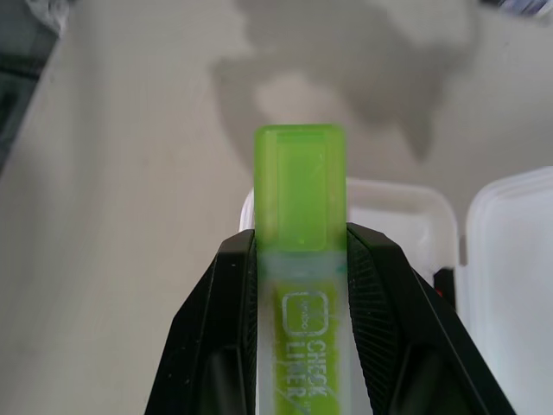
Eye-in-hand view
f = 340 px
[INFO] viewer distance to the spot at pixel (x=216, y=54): 165 millimetres.
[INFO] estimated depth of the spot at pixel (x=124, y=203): 147 millimetres.
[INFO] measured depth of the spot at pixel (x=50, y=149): 146 millimetres.
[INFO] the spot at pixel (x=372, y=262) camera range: 72 millimetres.
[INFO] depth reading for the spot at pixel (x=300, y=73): 176 millimetres.
